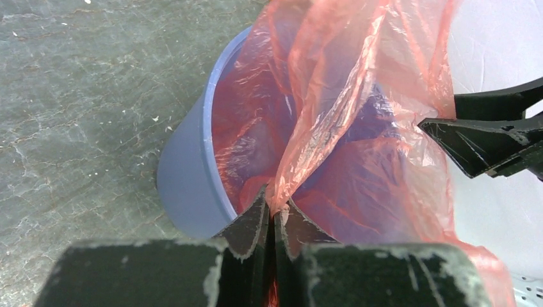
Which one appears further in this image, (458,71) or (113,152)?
(458,71)

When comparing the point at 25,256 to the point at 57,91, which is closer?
the point at 25,256

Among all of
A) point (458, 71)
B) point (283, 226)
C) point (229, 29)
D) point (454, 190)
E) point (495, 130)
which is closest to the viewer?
point (283, 226)

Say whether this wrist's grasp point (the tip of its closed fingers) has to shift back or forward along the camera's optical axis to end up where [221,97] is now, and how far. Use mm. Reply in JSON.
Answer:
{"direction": "forward", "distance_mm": 110}

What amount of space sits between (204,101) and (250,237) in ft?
0.44

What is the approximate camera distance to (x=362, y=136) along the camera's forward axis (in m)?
0.30

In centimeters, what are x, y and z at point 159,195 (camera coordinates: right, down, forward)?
(-17.0, 6.0, 40.3)

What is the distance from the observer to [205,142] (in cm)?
18.4

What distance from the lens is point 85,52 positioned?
400 mm

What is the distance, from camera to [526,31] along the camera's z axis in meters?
0.56

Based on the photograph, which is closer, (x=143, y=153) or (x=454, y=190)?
(x=143, y=153)

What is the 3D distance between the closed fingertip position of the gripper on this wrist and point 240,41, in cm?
13.4

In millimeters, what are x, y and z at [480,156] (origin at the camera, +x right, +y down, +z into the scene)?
(213, 2, 286)

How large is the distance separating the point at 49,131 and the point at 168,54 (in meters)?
0.21

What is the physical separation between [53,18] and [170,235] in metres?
0.35

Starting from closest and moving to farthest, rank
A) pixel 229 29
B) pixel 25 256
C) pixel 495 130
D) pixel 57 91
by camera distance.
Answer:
pixel 495 130 < pixel 25 256 < pixel 57 91 < pixel 229 29

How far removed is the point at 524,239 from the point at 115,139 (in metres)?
0.89

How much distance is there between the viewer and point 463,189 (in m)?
0.72

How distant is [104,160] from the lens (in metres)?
0.38

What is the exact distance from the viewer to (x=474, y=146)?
0.935 feet

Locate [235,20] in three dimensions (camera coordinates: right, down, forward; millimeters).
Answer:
(-84, -280, 577)

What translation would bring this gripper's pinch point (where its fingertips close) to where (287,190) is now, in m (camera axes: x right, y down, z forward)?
(0.007, -0.003, -0.026)

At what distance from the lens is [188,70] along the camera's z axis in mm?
489

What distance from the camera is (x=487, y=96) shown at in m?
0.31

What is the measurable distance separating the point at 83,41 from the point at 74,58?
0.03 metres

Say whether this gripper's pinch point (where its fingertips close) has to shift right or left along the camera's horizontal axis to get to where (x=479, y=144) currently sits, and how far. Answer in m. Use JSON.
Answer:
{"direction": "right", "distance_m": 0.211}

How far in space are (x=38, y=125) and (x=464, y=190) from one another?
2.925 feet
